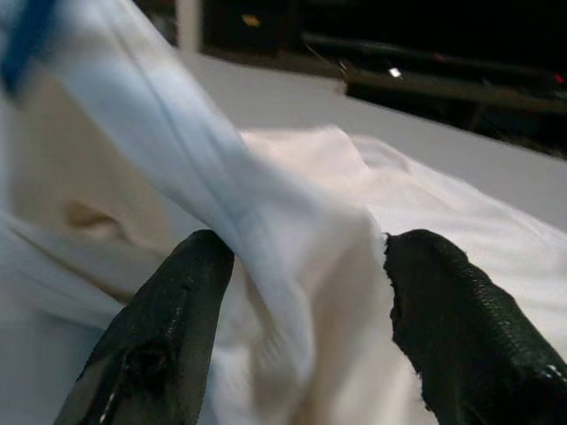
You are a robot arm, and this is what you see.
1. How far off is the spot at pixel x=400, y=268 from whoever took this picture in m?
0.096
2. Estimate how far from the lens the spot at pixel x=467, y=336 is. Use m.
0.066
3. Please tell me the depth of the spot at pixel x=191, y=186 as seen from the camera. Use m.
0.085
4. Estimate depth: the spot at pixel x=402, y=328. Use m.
0.088
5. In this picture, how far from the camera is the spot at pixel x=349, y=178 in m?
0.380
